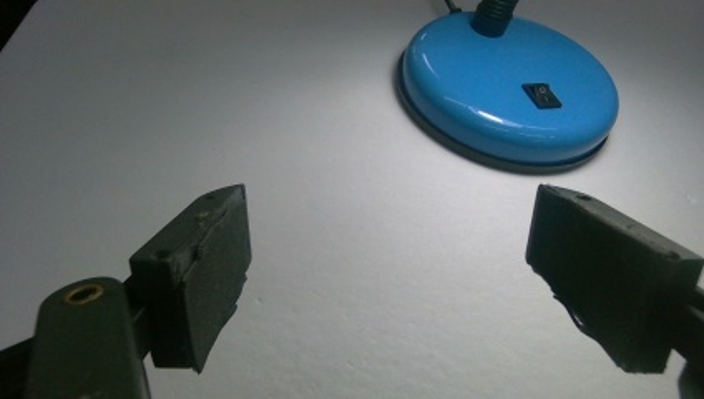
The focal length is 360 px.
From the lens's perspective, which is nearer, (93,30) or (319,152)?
(319,152)

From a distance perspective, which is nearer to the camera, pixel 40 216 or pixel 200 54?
pixel 40 216

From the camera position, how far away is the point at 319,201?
0.590ft

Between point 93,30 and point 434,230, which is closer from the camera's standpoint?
point 434,230

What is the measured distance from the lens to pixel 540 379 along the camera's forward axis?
0.456ft

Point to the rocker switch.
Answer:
[542, 95]

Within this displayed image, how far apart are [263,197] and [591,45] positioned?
30.6 cm

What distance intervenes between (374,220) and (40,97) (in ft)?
0.66

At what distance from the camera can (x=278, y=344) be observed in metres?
0.14

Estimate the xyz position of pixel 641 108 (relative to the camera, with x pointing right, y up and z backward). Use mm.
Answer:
(207, 65, -256)

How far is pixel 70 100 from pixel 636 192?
0.33m

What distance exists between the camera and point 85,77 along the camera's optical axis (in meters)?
0.22

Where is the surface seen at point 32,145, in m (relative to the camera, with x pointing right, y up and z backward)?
(-0.164, 0.028, -0.183)

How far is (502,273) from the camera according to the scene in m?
0.17

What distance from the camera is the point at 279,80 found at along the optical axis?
23.4 cm

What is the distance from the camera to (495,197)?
193 mm

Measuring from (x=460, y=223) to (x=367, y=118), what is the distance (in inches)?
3.37

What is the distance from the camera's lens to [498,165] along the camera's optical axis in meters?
0.20
